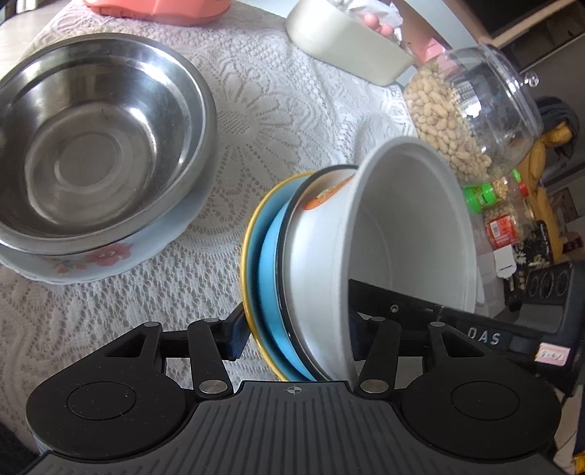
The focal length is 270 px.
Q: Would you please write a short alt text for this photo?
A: A black gripper holds a white bowl above a pale, textured tablecloth, with other bowls and containers nearby.
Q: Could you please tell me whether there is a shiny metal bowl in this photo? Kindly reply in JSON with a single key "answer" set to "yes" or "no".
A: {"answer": "yes"}
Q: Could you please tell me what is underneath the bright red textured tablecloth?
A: The textured tablecloth is actually white or pale grey rather than bright red, and what lies underneath it can't be seen.
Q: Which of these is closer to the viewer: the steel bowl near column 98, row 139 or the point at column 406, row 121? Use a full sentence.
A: Between the point at column 406, row 121 and the steel bowl near column 98, row 139, the nearer to the camera turns out to be the steel bowl near column 98, row 139.
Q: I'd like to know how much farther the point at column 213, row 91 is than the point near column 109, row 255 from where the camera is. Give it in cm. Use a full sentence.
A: Depth-wise, the point at column 213, row 91 exceeds the point near column 109, row 255 by 13.3 centimeters.
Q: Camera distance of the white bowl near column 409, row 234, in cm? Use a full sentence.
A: The distance between the lens and the white bowl near column 409, row 234 is 17.0 centimeters.
